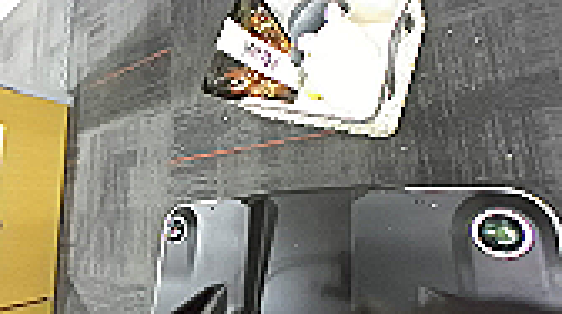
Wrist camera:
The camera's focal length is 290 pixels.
Prompt: what is distance of the point at <326, 242> to the camera
In cm, please. Format: JSON
Response: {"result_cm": 48}

Prompt: What's the z-distance of the basket at <336, 58> from the camera in cm? Format: JSON
Response: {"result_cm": 61}

Prompt: What distance separates the point at <182, 51> from the camera in cm? Format: JSON
Response: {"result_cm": 109}

Prompt: Which object has the greater depth, the point at <162, 298> or the point at <199, 145>? Format: JSON
Response: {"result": "point at <199, 145>"}

Prompt: Camera-to-point at <148, 215> range in cm? Format: JSON
Response: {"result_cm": 107}

Prompt: Camera-wise, the point at <112, 202> or the point at <506, 121>, which is closer? Format: JSON
Response: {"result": "point at <506, 121>"}

